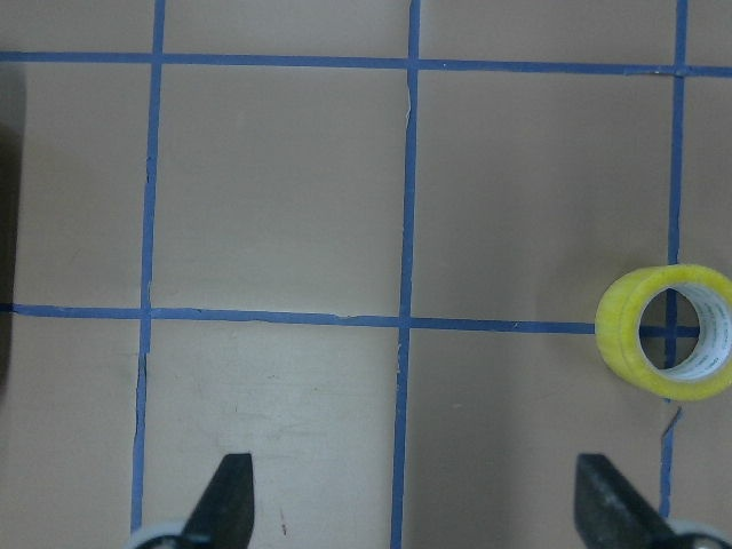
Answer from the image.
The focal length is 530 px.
Could you estimate how far the tape at <702, 376> is from the fingertips of the gripper, in cm?
=> 37.9 centimetres
